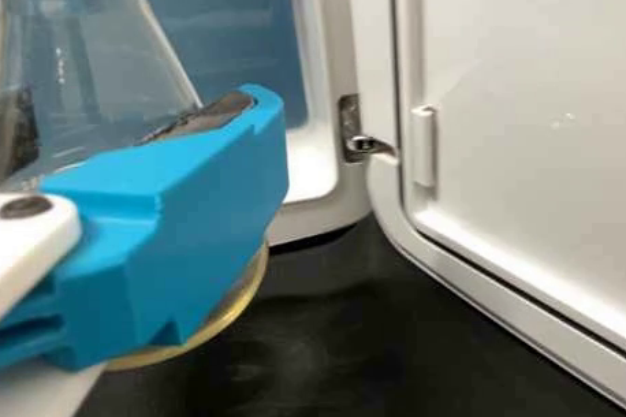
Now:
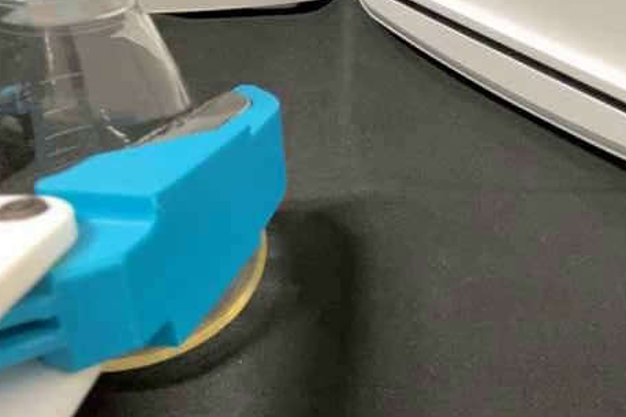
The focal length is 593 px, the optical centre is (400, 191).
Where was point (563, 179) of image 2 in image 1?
out of view
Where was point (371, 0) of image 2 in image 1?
[400, 238]
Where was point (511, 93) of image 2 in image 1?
[621, 403]
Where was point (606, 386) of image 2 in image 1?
out of view
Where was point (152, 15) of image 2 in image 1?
hidden
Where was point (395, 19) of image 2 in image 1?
[436, 267]
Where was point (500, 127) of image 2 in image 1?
out of view
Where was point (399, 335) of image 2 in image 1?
out of view
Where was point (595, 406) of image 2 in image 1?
out of view
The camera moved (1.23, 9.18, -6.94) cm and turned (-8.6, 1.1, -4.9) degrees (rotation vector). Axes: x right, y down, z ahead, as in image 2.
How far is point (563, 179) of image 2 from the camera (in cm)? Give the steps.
Same point in image 1: out of view, so can't triangulate
Depth by eye ≈ 24.5 cm
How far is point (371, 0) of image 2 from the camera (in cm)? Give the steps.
Same point in image 1: (400, 238)
Lens distortion: small
With the camera's turn undone = (400, 238) rotated by (8.6, -1.1, 4.9) degrees = (388, 148)
Parallax in y = 148 - 0 = 148 px
Pixels from centre = 148 - 191 = -43 px
Depth = (focal length · move down - pixels from centre · move ahead) / parallax = (593 · 9.18 - (-43) · (-6.94)) / 148 = (5443.74 - 298.42) / 148 = 5145.32 / 148 = 34.8 cm
